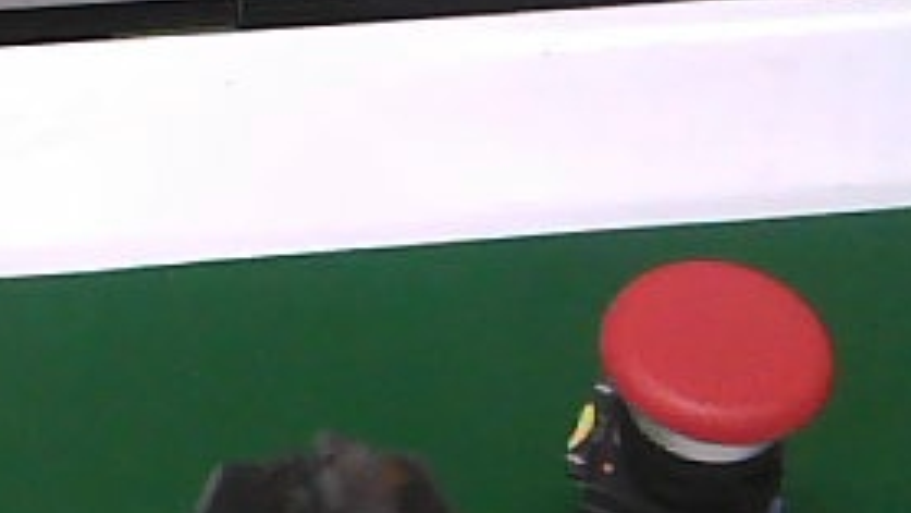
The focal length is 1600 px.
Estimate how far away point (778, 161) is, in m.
0.503
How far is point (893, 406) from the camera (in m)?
0.355
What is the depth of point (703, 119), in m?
0.517
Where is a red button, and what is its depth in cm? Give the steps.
Pixel: (713, 351)
Opposite edges: (602, 352), (831, 352)
Size in the image = 831 − 602 = 229 px
True size ≈ 3.8 cm
Distance from the camera = focal length × true size ÷ size in the image = 1600 × 3.8 ÷ 229 = 26.6 cm
